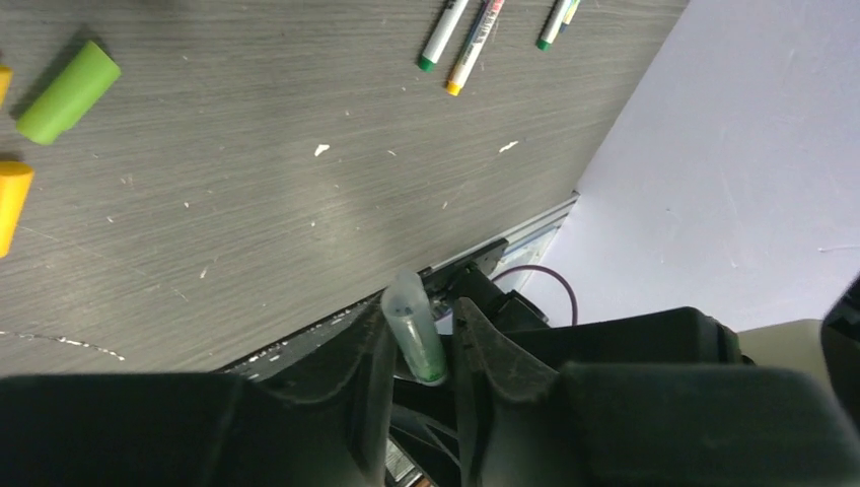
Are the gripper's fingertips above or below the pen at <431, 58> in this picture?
Below.
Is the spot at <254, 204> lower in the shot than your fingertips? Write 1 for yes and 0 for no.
0.
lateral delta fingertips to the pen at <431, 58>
3 mm to the right.
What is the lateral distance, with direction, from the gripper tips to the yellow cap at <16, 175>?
149 mm to the left.
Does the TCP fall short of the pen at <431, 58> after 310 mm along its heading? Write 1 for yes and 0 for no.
0
